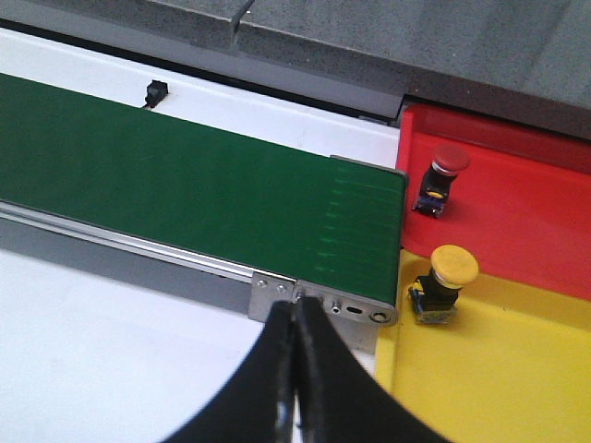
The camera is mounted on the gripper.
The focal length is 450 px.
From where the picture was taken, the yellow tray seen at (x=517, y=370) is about 0.39 meters away.
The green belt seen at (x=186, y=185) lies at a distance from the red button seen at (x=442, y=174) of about 0.25 meters.
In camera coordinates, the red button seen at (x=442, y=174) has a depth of 0.46 meters.
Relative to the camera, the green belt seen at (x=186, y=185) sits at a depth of 0.39 meters.
